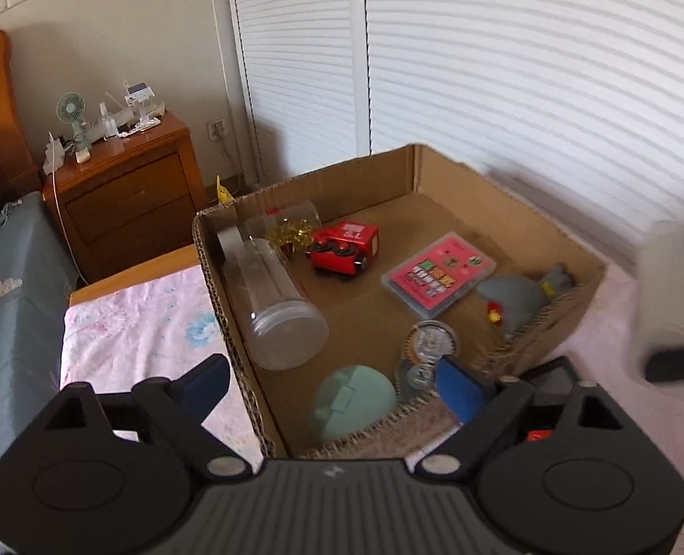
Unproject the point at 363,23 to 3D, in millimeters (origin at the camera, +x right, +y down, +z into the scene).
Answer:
(47, -519, 611)

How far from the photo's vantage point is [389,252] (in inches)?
13.45

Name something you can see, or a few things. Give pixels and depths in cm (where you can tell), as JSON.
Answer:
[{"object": "mint egg case", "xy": [352, 402], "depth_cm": 21.3}, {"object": "clear jar", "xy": [274, 301]}, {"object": "cardboard box", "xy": [436, 174], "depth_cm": 37.6}]

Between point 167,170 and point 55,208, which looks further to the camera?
point 167,170

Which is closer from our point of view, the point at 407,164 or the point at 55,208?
the point at 407,164

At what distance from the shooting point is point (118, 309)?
1.059 feet

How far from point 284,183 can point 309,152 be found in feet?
2.75

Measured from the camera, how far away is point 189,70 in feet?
3.76

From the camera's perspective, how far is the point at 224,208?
1.044ft

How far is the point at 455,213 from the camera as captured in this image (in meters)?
0.37

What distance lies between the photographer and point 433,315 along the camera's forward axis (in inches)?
10.49

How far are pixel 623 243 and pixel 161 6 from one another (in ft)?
4.93

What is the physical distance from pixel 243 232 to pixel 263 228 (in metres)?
0.02

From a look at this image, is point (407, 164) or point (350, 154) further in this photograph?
point (350, 154)

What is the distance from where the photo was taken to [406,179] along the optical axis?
404 mm

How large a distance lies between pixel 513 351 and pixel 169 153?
103.1 cm

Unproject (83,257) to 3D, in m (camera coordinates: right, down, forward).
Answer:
(-0.781, -0.058, 0.898)

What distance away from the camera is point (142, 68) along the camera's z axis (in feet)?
3.36
